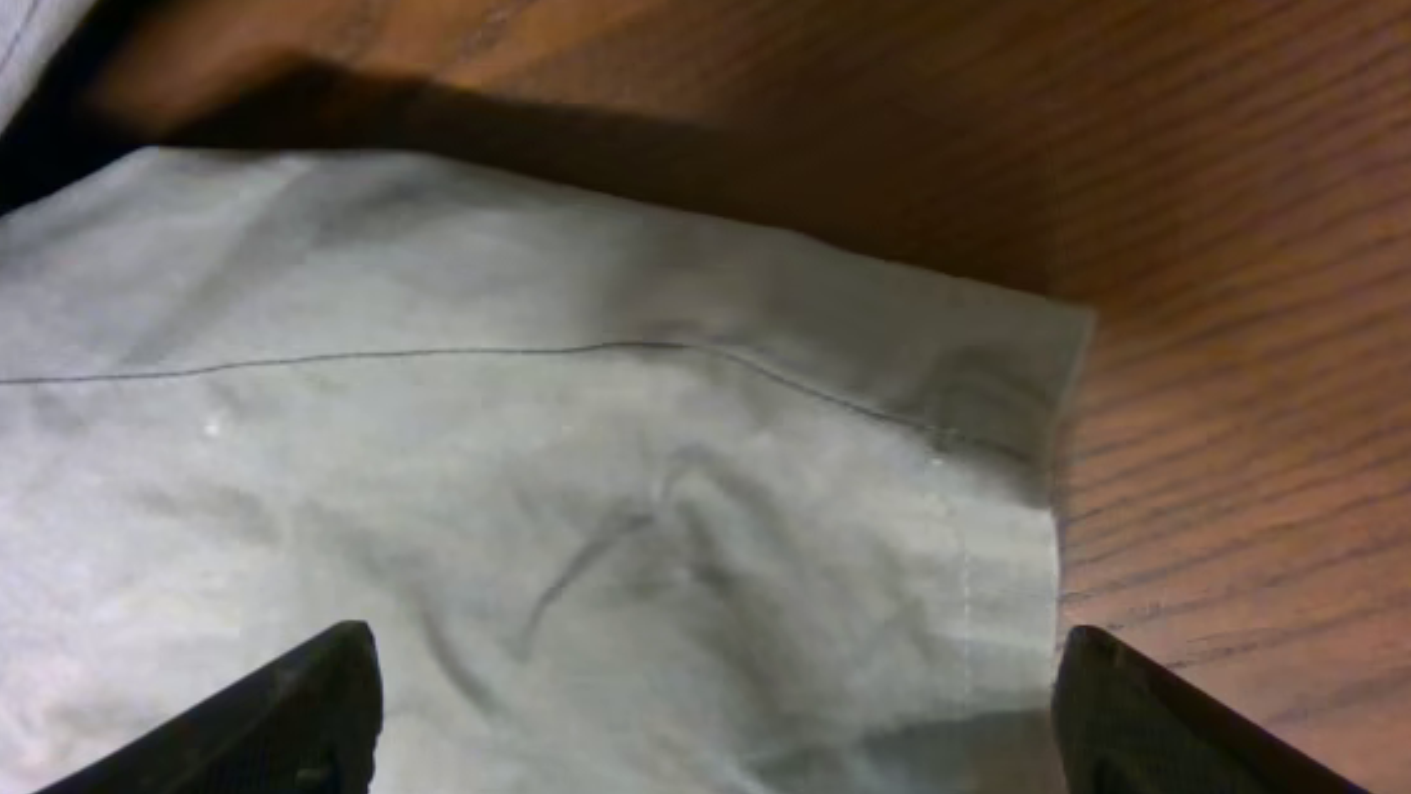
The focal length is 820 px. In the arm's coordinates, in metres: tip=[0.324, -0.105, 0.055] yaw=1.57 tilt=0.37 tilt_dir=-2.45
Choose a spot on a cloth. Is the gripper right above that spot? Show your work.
Cloth: at (580, 432)
Going straight down, the gripper lands at: (798, 526)
Gap right in the picture ≈ -0.045 m
Gap up in the picture ≈ 0.016 m
Picture right, in the arm's axes = (cos(yaw), sin(yaw)) = (cos(1.57), sin(1.57)) = (0.001, 1.000)
Picture up, in the arm's axes = (-sin(yaw), cos(yaw)) = (-1.000, 0.001)
Move = gap right · picture right + gap up · picture up = -0.045 · (0.001, 1.000) + 0.016 · (-1.000, 0.001) = (-0.016, -0.045) m
Goal = tip + move = (0.324, -0.105) + (-0.016, -0.045) = (0.308, -0.150) m
Distance to move = √((-0.016)² + (-0.045)²) = 0.048 m
Lined up (within 0.02 m)? 0.048 ≥ 0.02, so no
